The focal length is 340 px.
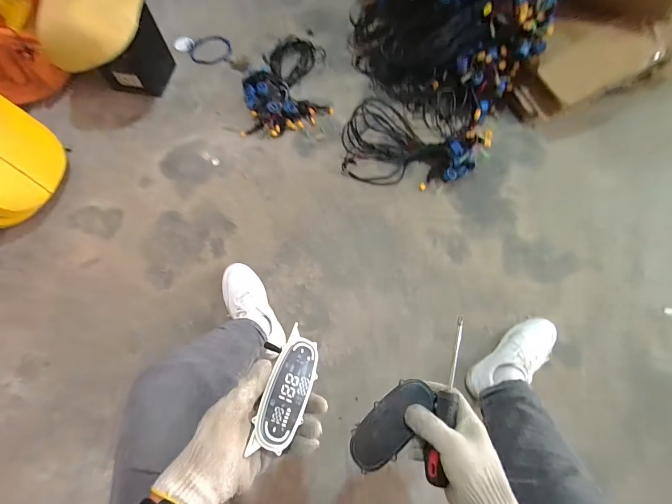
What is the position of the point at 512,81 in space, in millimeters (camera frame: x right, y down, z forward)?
(528, -510, 1011)

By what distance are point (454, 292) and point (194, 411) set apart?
711mm

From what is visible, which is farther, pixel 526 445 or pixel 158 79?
pixel 158 79

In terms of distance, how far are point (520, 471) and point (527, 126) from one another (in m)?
0.968

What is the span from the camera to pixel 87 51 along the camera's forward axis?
0.899 m

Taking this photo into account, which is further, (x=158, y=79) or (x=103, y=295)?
(x=158, y=79)

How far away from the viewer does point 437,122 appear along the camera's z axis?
1.061 m

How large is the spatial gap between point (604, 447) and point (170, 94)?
1.569 meters

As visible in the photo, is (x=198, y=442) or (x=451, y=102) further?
(x=451, y=102)

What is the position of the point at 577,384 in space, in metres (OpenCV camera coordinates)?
(0.609, 0.334, 0.853)

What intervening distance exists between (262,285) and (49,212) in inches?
26.47

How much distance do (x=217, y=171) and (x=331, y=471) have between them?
882 millimetres

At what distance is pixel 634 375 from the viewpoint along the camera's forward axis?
0.800 m

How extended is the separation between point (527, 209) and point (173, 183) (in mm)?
1064

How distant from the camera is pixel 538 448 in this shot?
1.764 ft

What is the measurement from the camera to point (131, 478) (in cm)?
36.4

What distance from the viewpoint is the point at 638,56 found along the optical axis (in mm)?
840

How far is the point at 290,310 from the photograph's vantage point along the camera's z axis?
2.982 ft

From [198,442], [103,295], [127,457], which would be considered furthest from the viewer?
[103,295]

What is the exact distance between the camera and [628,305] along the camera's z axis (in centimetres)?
81.7

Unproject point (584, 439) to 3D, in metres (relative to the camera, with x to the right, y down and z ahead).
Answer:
(0.591, 0.446, 0.807)

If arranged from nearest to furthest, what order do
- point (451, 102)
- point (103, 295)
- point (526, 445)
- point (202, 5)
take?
point (526, 445), point (103, 295), point (451, 102), point (202, 5)

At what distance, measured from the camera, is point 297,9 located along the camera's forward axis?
1260mm
